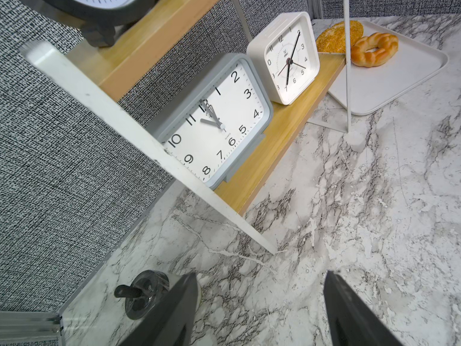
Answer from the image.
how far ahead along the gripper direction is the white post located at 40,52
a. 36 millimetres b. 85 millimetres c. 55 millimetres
a.
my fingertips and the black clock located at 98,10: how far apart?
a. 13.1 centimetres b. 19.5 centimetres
b.
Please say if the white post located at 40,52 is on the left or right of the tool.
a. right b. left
b.
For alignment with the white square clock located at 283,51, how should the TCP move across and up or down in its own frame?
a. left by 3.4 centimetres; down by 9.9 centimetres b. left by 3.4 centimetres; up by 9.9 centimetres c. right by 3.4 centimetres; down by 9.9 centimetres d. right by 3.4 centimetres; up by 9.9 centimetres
d.
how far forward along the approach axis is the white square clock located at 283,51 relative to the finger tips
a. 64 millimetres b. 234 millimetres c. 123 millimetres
b.
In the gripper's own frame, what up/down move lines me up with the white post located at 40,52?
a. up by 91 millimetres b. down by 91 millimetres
a.
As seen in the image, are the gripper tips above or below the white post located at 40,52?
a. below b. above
a.
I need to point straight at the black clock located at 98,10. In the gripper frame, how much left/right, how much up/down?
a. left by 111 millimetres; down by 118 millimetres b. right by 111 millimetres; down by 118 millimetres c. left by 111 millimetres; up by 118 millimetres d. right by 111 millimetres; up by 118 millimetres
c.
